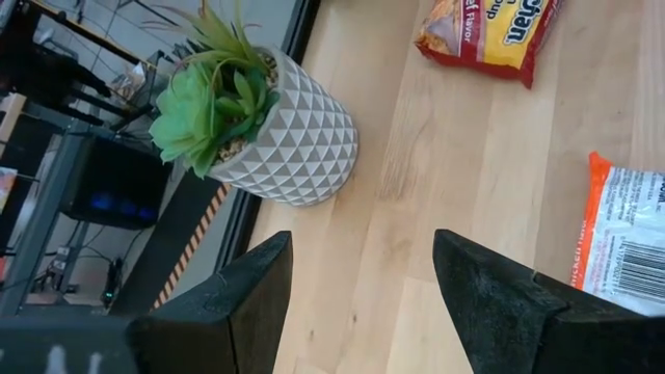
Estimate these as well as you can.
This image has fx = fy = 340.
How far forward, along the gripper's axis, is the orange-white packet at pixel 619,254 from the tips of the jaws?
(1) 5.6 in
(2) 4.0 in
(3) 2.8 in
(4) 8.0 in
(3) 2.8 in
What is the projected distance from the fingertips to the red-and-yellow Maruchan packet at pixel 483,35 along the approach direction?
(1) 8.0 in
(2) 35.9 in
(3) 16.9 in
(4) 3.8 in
(1) 8.0 in
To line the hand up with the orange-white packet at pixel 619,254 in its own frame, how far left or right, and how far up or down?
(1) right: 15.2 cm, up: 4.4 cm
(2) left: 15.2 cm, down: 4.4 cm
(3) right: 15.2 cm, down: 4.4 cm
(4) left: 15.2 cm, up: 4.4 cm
(3) right: 15.2 cm, down: 4.4 cm
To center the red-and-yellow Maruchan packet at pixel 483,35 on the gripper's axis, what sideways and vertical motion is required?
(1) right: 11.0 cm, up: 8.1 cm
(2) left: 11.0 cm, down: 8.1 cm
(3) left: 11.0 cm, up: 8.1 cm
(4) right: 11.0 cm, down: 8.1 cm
(1) right: 11.0 cm, up: 8.1 cm
